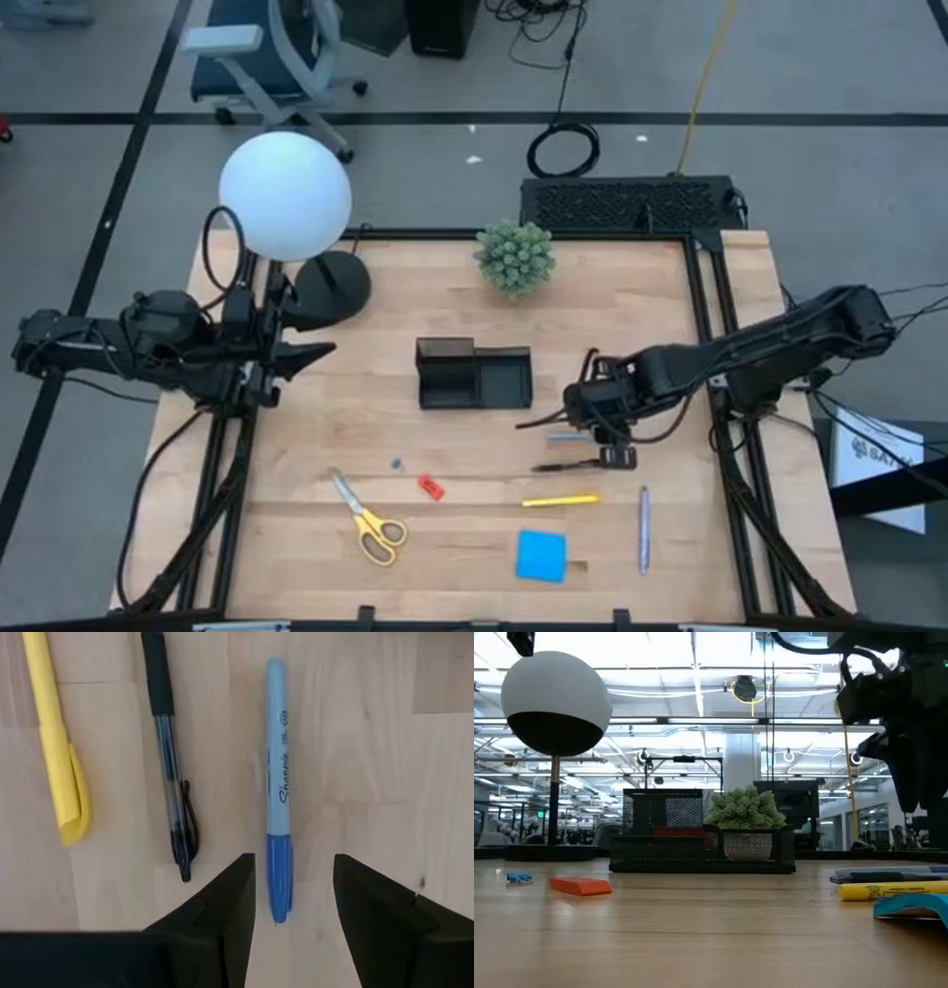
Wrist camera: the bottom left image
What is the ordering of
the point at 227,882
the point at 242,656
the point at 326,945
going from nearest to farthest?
1. the point at 227,882
2. the point at 242,656
3. the point at 326,945

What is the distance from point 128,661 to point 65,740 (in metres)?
0.052

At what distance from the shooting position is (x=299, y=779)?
168 millimetres

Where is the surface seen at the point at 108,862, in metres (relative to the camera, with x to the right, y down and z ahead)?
(-0.074, 0.031, 0.190)

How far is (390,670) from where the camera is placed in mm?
153

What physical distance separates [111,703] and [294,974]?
187 millimetres

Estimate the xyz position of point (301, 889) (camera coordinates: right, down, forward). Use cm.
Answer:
(3.7, 4.6, 18.0)

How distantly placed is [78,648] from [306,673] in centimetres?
11.7

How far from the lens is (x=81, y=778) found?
0.581ft

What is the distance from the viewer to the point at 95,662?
0.552 ft

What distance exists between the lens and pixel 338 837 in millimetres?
172

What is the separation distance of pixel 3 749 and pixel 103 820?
65 millimetres

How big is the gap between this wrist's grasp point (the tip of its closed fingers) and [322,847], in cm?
7.2

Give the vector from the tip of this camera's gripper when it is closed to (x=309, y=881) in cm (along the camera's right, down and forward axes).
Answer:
(2.2, 2.2, 7.1)

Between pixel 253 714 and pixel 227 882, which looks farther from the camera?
pixel 253 714

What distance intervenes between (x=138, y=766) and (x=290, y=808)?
86 mm

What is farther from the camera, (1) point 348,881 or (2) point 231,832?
(2) point 231,832

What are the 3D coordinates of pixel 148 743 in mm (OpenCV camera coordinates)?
(-47, -35, 174)

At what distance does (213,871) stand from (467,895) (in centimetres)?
14.6

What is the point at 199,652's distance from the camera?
0.162 meters

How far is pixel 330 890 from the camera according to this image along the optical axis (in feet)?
0.586

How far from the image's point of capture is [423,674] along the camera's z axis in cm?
15.1

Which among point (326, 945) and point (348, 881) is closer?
point (348, 881)

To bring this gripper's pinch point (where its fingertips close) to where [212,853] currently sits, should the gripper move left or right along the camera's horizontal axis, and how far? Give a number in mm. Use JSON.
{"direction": "left", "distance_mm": 33}

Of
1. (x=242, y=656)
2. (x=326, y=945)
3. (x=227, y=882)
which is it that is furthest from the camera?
(x=326, y=945)

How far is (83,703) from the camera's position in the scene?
6.82 inches

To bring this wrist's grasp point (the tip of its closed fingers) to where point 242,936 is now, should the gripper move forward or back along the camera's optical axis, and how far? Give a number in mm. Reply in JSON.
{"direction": "back", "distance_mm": 30}
